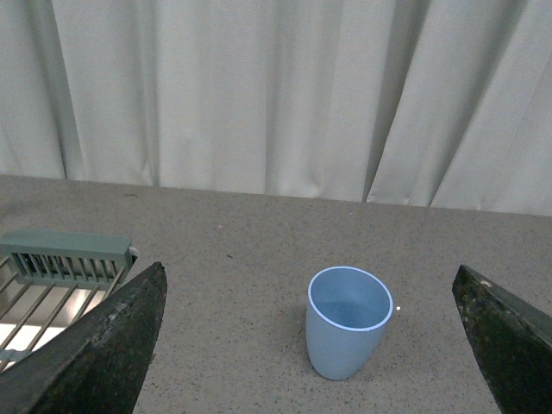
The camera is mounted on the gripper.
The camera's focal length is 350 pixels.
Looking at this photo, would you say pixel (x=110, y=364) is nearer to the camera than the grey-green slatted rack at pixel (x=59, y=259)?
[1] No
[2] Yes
2
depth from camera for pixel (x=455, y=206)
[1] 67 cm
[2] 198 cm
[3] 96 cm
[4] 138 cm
1
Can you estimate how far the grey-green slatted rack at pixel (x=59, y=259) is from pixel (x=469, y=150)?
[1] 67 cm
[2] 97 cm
1
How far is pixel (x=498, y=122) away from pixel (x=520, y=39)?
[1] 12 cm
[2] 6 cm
1
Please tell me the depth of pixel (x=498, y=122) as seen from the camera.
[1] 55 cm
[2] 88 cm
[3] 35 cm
1
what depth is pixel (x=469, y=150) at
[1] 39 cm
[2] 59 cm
2
